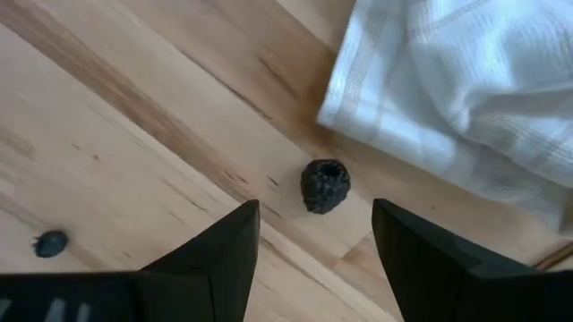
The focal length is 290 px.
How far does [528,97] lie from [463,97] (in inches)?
0.90

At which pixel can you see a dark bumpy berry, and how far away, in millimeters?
(324, 186), 126 millimeters

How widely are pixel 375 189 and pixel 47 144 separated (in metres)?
0.173

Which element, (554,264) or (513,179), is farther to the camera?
(554,264)

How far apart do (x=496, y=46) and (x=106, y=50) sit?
0.537 feet

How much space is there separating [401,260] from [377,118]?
62mm

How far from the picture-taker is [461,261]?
0.060 metres

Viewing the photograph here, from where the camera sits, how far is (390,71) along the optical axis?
123mm

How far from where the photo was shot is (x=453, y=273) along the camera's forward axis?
6.0 cm

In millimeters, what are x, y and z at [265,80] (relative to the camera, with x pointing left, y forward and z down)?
(12, 133, -37)

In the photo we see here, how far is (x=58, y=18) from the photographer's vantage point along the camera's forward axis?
132 mm

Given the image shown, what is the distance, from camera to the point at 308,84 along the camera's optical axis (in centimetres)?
13.2

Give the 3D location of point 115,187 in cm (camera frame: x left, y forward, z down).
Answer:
(9.6, 15.7, 1.4)

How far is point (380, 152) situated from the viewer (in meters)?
0.138

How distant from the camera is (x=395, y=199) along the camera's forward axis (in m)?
0.145

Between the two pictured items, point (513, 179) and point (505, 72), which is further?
point (513, 179)

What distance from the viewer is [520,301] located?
4.5 centimetres

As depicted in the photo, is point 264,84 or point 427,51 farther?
point 264,84
